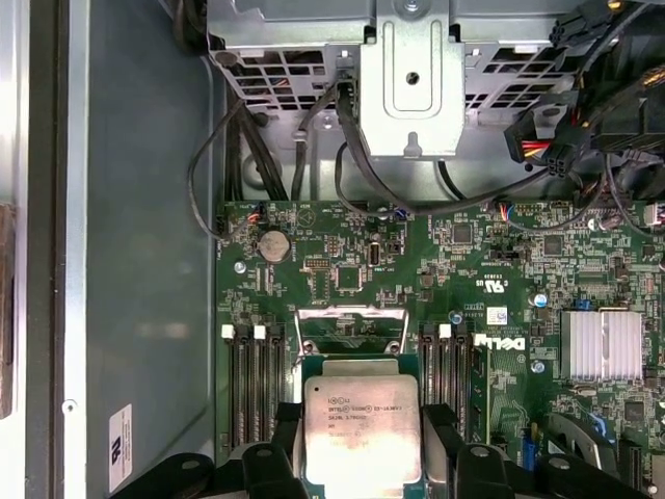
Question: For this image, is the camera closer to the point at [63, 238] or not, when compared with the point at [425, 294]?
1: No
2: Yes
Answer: 2

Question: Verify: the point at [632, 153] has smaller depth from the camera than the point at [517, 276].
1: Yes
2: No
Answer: 1

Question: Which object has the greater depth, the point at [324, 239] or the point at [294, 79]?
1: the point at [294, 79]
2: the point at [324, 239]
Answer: 2

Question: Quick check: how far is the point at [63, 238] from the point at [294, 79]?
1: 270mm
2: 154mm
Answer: 2

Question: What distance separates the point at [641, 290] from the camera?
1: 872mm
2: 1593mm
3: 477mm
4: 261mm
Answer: 4

